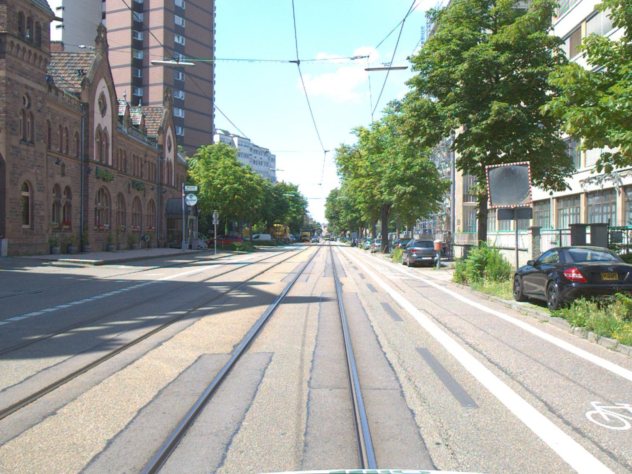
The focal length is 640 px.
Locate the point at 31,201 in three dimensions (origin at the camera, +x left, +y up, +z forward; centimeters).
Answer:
(1404, 168, 3217)

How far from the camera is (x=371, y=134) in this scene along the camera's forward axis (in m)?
57.0

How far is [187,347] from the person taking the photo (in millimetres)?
8804

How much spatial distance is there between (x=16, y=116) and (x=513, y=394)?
3005cm

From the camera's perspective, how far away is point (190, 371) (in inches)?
288

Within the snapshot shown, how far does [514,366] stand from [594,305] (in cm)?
377

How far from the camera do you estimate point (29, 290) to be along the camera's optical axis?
1787cm

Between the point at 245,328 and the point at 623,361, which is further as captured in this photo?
the point at 245,328

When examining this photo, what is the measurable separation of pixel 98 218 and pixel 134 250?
3.21 m

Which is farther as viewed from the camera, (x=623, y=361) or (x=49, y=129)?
(x=49, y=129)

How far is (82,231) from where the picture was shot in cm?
3871

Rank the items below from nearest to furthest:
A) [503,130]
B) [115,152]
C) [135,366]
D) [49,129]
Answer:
1. [135,366]
2. [503,130]
3. [49,129]
4. [115,152]

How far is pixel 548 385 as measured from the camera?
664cm

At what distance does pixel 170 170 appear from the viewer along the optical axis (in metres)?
59.3

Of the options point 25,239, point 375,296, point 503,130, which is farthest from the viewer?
point 25,239

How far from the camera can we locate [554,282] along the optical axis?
41.8 feet

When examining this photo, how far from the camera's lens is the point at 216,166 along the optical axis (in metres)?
68.3

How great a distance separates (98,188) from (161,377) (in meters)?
36.0

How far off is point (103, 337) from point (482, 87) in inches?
611

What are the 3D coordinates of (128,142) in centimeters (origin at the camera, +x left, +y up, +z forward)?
(1374, 663, 4747)

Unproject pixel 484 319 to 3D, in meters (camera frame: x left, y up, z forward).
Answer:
(-3.20, -1.49, 11.99)

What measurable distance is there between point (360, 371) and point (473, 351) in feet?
7.35

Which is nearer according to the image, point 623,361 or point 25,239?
point 623,361
